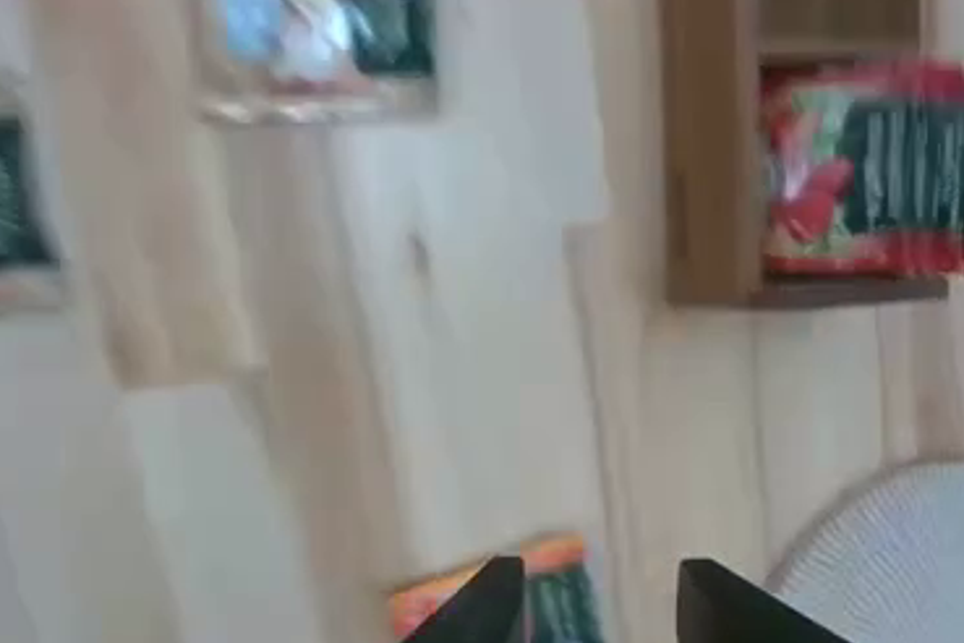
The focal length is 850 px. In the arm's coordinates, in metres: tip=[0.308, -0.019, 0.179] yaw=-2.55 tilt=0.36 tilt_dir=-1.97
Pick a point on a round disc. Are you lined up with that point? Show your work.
Round disc: at (939, 568)
Where the gripper would land: (382, 405)
Gap right in the image ≈ 0.246 m
Gap up in the image ≈ -0.082 m
Image right, in the arm's axes = (cos(yaw), sin(yaw)) = (cos(-2.55), sin(-2.55)) = (-0.830, -0.558)
Image up, in the arm's axes = (-sin(yaw), cos(yaw)) = (0.558, -0.830)
Move = gap right × image right + gap up × image up = 0.246 × (-0.830, -0.558) + (-0.082) × (0.558, -0.830) = (-0.250, -0.069) m
New position = tip + move = (0.308, -0.019) + (-0.250, -0.069) = (0.058, -0.088) m
Distance to move = √((-0.250)² + (-0.069)²) = 0.259 m
Lined up (within 0.02 m)? 0.259 ≥ 0.02, so no
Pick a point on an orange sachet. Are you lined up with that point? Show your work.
Orange sachet: at (565, 618)
Where the gripper would land: (382, 405)
Gap right in the image ≈ 0.068 m
Gap up in the image ≈ -0.085 m
Image right, in the arm's axes = (cos(yaw), sin(yaw)) = (cos(-2.55), sin(-2.55)) = (-0.830, -0.558)
Image up, in the arm's axes = (-sin(yaw), cos(yaw)) = (0.558, -0.830)
Move = gap right × image right + gap up × image up = 0.068 × (-0.830, -0.558) + (-0.085) × (0.558, -0.830) = (-0.104, 0.033) m
New position = tip + move = (0.308, -0.019) + (-0.104, 0.033) = (0.204, 0.014) m
Distance to move = √((-0.104)² + 0.033²) = 0.109 m
Lined up (within 0.02 m)? 0.109 ≥ 0.02, so no
